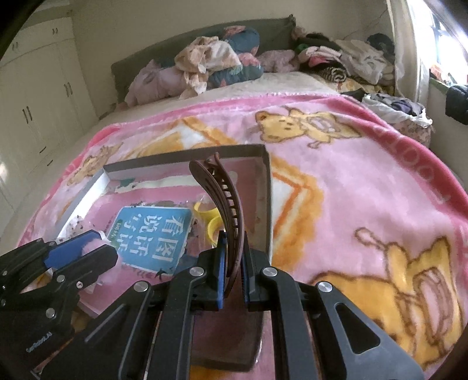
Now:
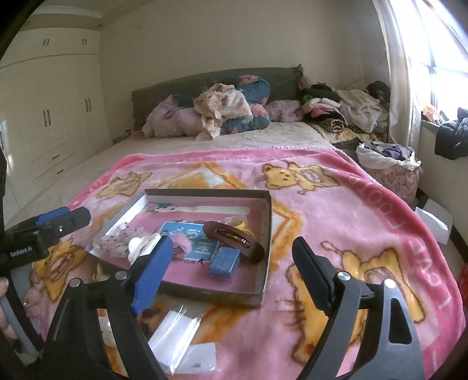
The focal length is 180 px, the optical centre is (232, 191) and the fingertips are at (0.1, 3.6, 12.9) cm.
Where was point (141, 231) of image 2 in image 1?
[86, 228]
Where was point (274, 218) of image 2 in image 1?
[275, 188]
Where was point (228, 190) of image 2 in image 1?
[208, 149]
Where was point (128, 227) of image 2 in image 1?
[79, 223]
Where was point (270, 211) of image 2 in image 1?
[268, 177]
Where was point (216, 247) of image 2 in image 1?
[182, 246]
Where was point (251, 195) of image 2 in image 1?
[240, 153]
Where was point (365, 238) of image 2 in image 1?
[412, 220]
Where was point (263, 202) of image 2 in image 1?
[257, 163]
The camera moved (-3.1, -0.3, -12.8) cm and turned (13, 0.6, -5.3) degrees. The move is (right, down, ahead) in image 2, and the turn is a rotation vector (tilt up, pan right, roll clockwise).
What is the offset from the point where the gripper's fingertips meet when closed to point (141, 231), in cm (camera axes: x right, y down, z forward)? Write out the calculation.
In image 1: (86, 228)
Lens distortion: too large to triangulate
Estimated depth ≈ 28.7 cm
Right of the camera ≈ -16.3 cm
Down from the camera ≈ 7.1 cm
From the fingertips = (right, down, depth) − fingertips = (-16.3, 7.1, 28.7) − (0.1, 3.6, 12.9) = (-16.4, 3.5, 15.8) cm
Would the fingertips close on that exact spot? no
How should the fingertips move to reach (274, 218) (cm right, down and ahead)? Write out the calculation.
In image 1: (275, 188)
Lens distortion: small
With the camera's turn undone = (275, 188) rotated by (-13, -0.6, 5.3) degrees = (272, 233)
Shift in y = 233 − 218 = 15 px
Pixels from centre = 233 − 191 = 42 px
Depth = (focal length × move down − pixels from centre × move ahead) / shift = (180 × (-0.3) − 42 × (-12.8)) / 15 = (-54 − (-537.6)) / 15 = 483.6 / 15 = 32.2 cm
Right of the camera ≈ 7.7 cm
Down from the camera ≈ 4.8 cm
From the fingertips = (right, down, depth) − fingertips = (7.7, 4.8, 32.2) − (0.1, 3.6, 12.9) = (7.6, 1.2, 19.3) cm
Would the fingertips close on that exact spot? no
